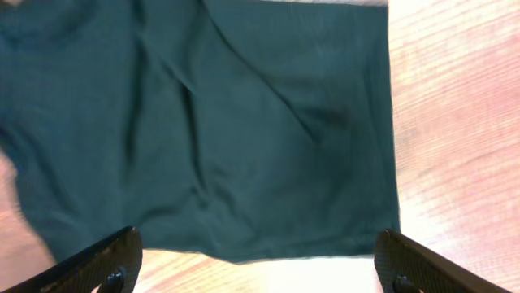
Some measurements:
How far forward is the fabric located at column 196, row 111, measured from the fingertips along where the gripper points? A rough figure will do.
243 millimeters
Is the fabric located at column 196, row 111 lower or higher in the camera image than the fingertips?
Higher
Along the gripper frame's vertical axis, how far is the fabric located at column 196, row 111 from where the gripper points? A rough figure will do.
Down by 26 millimeters
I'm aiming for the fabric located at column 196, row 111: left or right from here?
Left
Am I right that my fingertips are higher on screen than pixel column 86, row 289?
Yes
